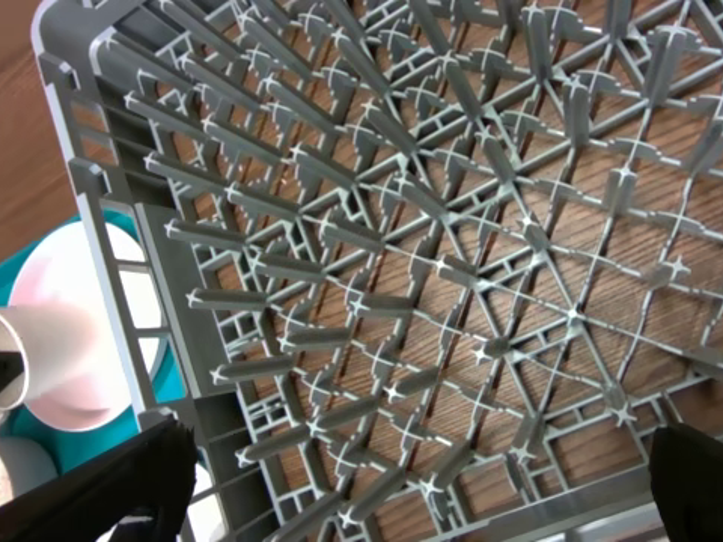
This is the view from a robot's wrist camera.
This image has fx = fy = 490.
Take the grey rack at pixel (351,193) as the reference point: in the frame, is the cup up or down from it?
down
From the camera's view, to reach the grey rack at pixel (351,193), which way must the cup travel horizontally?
right
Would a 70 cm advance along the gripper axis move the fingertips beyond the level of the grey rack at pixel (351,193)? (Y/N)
Y
